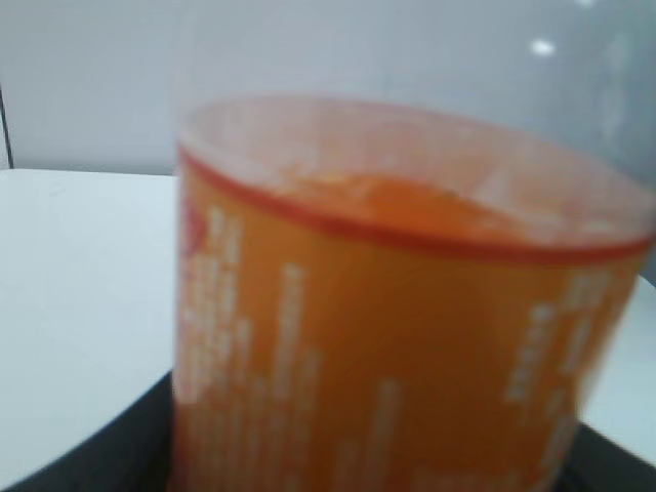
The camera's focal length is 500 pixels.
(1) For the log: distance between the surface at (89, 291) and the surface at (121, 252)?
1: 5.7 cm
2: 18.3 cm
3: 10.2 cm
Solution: 1
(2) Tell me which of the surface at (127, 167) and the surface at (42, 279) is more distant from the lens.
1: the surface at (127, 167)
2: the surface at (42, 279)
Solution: 1
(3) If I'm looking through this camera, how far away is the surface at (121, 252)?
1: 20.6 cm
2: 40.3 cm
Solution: 2
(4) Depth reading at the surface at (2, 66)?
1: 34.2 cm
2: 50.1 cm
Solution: 2
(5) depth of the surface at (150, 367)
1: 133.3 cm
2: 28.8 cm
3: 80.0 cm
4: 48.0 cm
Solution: 2
